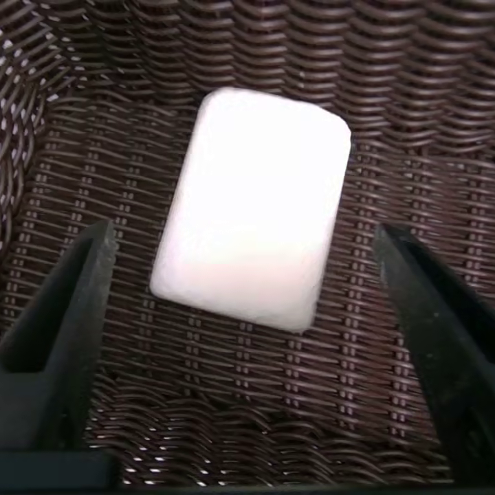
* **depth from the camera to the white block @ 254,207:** 177 millimeters
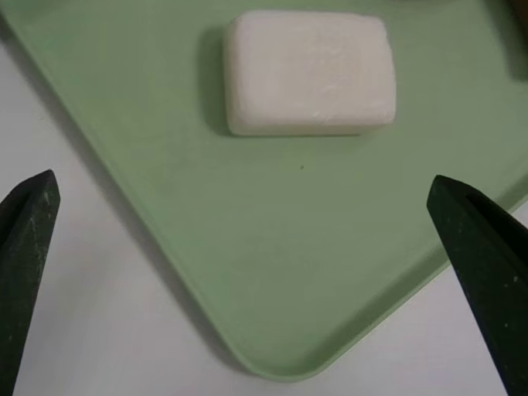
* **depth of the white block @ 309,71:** 248 millimeters
